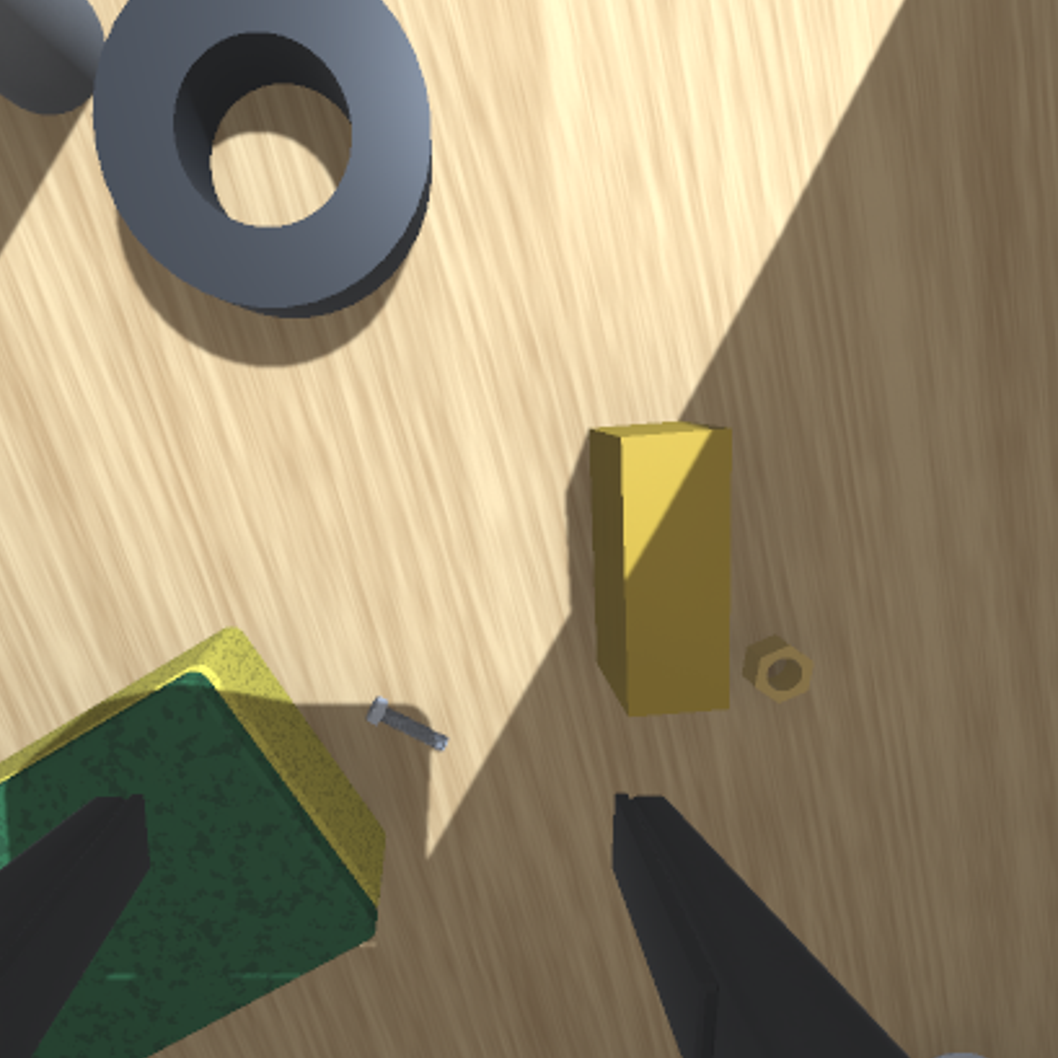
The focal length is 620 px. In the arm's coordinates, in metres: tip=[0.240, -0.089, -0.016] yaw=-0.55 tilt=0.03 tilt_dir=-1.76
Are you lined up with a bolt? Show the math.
Bolt: pixel (404, 725)
Spot straight below the gripper: (399, 674)
Gap right in the image ≈ 0.002 m
Gap up in the image ≈ -0.011 m
Image right, in the arm's axes = (cos(yaw), sin(yaw)) = (cos(-0.55), sin(-0.55)) = (0.853, -0.523)
Image up, in the arm's axes = (-sin(yaw), cos(yaw)) = (0.523, 0.853)
Move = gap right × image right + gap up × image up = 0.002 × (0.853, -0.523) + (-0.011) × (0.523, 0.853) = (-0.004, -0.010) m
New position = tip + move = (0.240, -0.089) + (-0.004, -0.010) = (0.236, -0.099) m
Distance to move = √((-0.004)² + (-0.010)²) = 0.011 m
Lined up (within 0.02 m)? 0.011 < 0.02, so yes
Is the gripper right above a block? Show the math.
Block: pixel (663, 565)
Spot straight below the gripper: (399, 674)
Gap right in the image ≈ 0.054 m
Gap up in the image ≈ 0.035 m
Image right, in the arm's axes = (cos(yaw), sin(yaw)) = (cos(-0.55), sin(-0.55)) = (0.853, -0.523)
Image up, in the arm's axes = (-sin(yaw), cos(yaw)) = (0.523, 0.853)
Move = gap right × image right + gap up × image up = 0.054 × (0.853, -0.523) + 0.035 × (0.523, 0.853) = (0.064, 0.002) m
New position = tip + move = (0.240, -0.089) + (0.064, 0.002) = (0.304, -0.087) m
Distance to move = √(0.064² + 0.002²) = 0.064 m
Lined up (within 0.02 m)? 0.064 ≥ 0.02, so no
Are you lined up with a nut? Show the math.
Nut: pixel (787, 676)
Spot straight below the gripper: (399, 674)
Gap right in the image ≈ 0.095 m
Gap up in the image ≈ 0.001 m
Image right, in the arm's axes = (cos(yaw), sin(yaw)) = (cos(-0.55), sin(-0.55)) = (0.853, -0.523)
Image up, in the arm's axes = (-sin(yaw), cos(yaw)) = (0.523, 0.853)
Move = gap right × image right + gap up × image up = 0.095 × (0.853, -0.523) + 0.001 × (0.523, 0.853) = (0.082, -0.049) m
New position = tip + move = (0.240, -0.089) + (0.082, -0.049) = (0.322, -0.138) m
Distance to move = √(0.082² + (-0.049)²) = 0.096 m
Lined up (within 0.02 m)? 0.096 ≥ 0.02, so no
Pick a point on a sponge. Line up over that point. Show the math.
Sponge: pixel (210, 891)
Spot straight below the gripper: (399, 674)
Gap right in the image ≈ -0.038 m
Gap up in the image ≈ -0.032 m
Image right, in the arm's axes = (cos(yaw), sin(yaw)) = (cos(-0.55), sin(-0.55)) = (0.853, -0.523)
Image up, in the arm's axes = (-sin(yaw), cos(yaw)) = (0.523, 0.853)
Move = gap right × image right + gap up × image up = -0.038 × (0.853, -0.523) + (-0.032) × (0.523, 0.853) = (-0.049, -0.007) m
New position = tip + move = (0.240, -0.089) + (-0.049, -0.007) = (0.191, -0.096) m
Distance to move = √((-0.049)² + (-0.007)²) = 0.049 m
Already lined up (within 0.02 m)? 0.049 ≥ 0.02, so no
